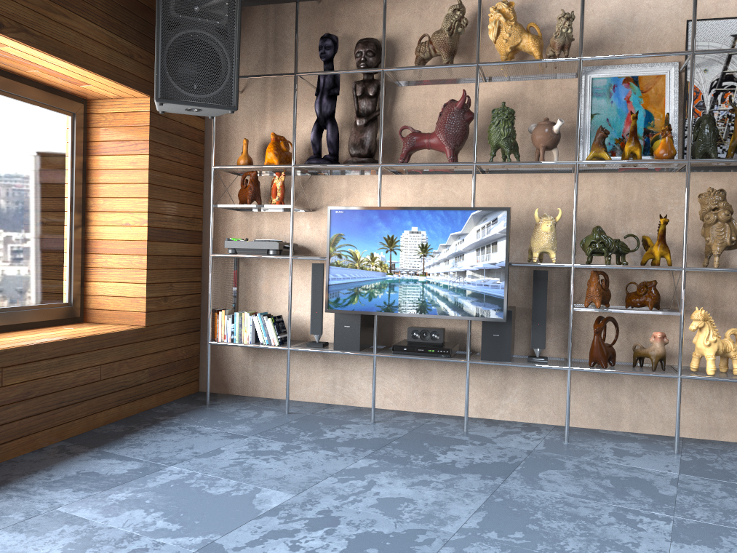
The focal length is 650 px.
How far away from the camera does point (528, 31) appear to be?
3.82 meters

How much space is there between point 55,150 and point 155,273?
3.06 feet

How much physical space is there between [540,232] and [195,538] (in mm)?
2373

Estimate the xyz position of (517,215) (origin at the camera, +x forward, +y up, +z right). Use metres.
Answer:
(4.02, 0.38, 0.93)

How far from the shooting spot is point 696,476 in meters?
3.08

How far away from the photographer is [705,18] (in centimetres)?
371

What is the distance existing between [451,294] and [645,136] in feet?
4.80

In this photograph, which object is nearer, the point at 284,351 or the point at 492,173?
the point at 492,173

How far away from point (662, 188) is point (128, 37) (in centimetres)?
325

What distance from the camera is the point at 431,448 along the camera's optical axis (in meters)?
3.41

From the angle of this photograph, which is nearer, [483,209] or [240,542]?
[240,542]

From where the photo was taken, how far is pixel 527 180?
4.00 m

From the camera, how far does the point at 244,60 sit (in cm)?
451

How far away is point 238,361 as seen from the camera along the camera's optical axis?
4.57 metres

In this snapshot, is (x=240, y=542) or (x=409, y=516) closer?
(x=240, y=542)

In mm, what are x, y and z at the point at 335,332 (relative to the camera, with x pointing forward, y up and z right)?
(3988, -348, -202)

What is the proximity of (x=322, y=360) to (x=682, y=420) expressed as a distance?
2257 millimetres

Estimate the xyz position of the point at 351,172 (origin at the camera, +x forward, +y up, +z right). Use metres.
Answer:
(4.30, 0.69, -0.12)

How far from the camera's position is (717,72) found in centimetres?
367

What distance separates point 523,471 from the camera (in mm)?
3086

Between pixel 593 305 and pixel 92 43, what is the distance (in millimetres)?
3164

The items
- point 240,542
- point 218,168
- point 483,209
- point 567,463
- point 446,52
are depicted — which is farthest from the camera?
point 218,168

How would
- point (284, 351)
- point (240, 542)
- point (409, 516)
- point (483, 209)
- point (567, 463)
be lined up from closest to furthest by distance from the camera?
1. point (240, 542)
2. point (409, 516)
3. point (567, 463)
4. point (483, 209)
5. point (284, 351)
